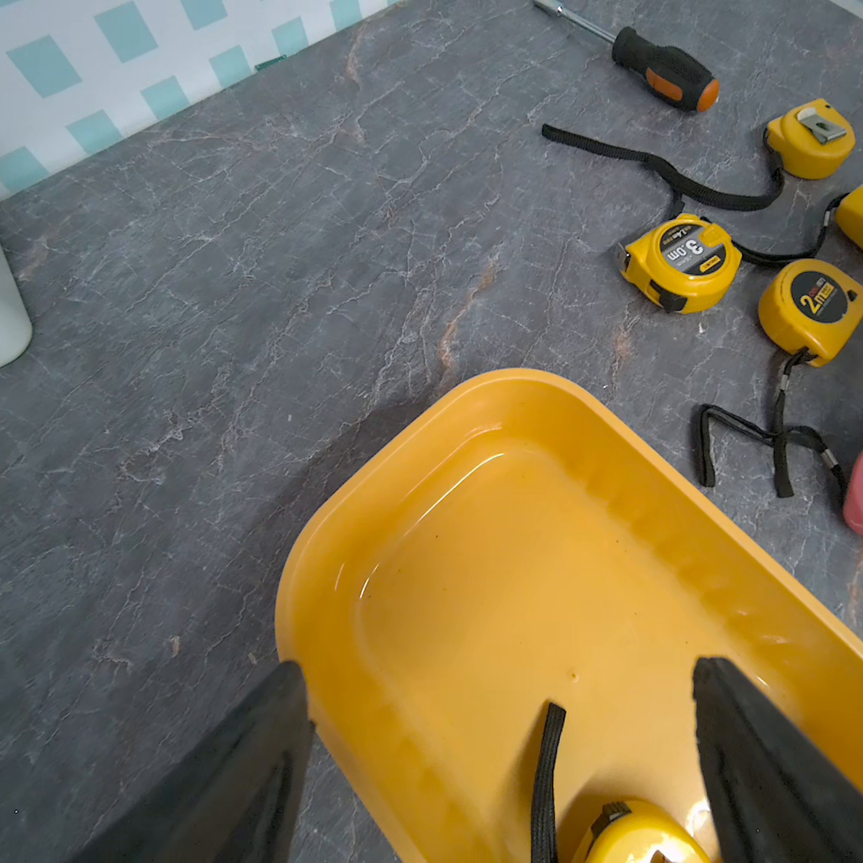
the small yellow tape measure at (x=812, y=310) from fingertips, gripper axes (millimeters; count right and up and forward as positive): [193, 10, 227]
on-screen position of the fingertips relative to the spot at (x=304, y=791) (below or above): above
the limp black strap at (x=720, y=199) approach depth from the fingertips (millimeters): 321
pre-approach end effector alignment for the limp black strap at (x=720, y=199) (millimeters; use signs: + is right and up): [166, 62]
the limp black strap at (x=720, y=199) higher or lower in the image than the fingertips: higher
